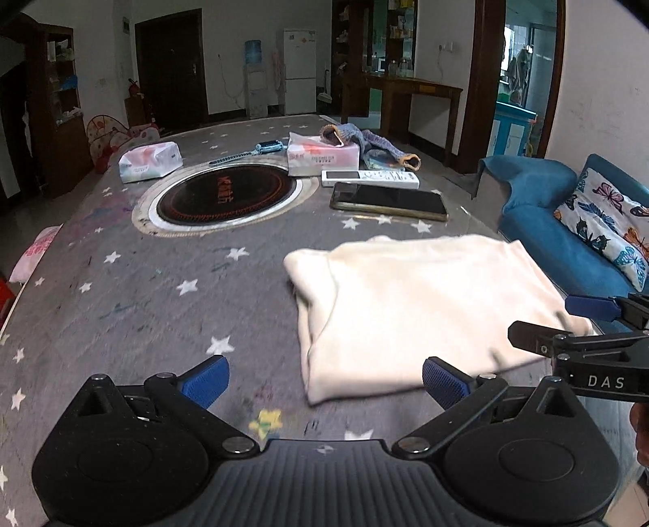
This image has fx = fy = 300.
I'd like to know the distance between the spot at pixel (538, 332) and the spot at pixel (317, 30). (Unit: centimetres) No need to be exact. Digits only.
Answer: 510
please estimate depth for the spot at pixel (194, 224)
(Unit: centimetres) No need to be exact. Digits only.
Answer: 38
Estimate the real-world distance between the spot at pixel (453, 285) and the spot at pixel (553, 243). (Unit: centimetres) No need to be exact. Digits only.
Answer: 107
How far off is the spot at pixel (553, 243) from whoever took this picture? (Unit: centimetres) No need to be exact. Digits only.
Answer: 95
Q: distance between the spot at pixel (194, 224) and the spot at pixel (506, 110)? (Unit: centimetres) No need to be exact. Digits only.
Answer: 322
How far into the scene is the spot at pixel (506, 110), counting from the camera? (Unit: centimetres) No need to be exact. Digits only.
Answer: 226
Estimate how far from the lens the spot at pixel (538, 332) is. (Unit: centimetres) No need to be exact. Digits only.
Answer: 16
